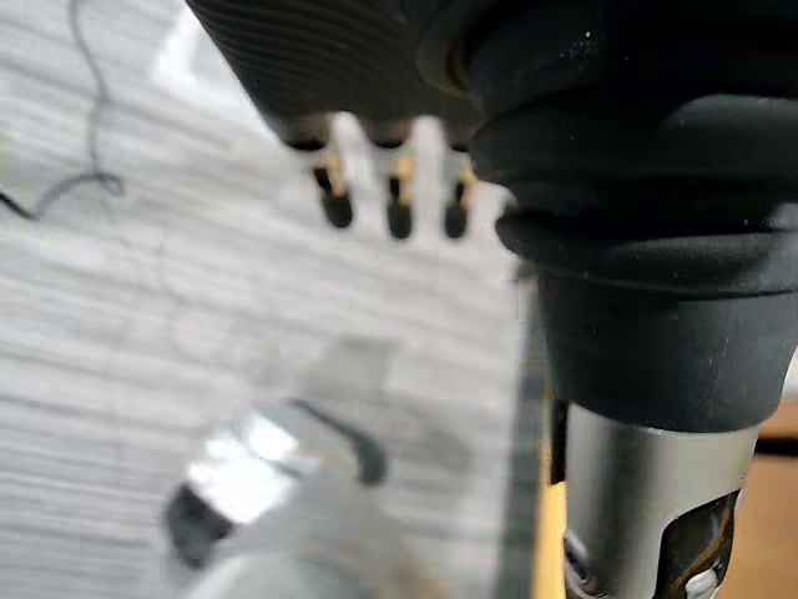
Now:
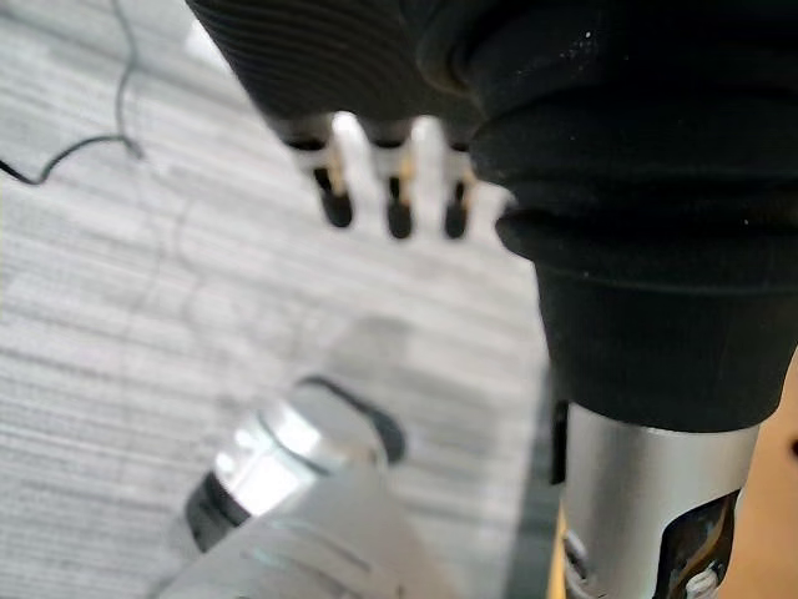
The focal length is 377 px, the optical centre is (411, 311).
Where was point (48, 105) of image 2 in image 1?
[16, 142]
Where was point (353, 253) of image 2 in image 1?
[328, 277]
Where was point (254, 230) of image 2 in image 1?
[229, 258]
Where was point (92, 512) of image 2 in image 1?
[69, 550]
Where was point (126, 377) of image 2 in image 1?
[101, 411]
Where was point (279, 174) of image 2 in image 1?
[253, 202]
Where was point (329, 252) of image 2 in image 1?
[304, 277]
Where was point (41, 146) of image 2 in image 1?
[11, 183]
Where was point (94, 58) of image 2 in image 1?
[63, 94]
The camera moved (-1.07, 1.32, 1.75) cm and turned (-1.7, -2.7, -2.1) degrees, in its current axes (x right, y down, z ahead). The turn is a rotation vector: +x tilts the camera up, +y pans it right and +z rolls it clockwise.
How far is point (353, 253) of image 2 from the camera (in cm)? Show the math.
Match in image 1: (328, 277)
Lens distortion: small
Corrected for the turn = (328, 277) rotated by (1.7, 2.7, 2.1) degrees = (348, 263)
Shift in y = 263 − 253 = 10 px
Pixels from centre = 263 − 311 = -48 px
Depth = (focal length × move down − pixels from centre × move ahead) ÷ shift = (377 × 1.32 − (-48) × 1.75) ÷ 10 = (497.64 − (-84)) ÷ 10 = 581.64 ÷ 10 = 58.2 cm
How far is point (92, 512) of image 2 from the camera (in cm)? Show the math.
Match in image 1: (69, 550)
Lens distortion: small
Corrected for the turn = (69, 550) rotated by (1.7, 2.7, 2.1) degrees = (98, 514)
Shift in x = 98 − 92 = 6 px, too small to triangulate
Depth ≈ 43.0 cm
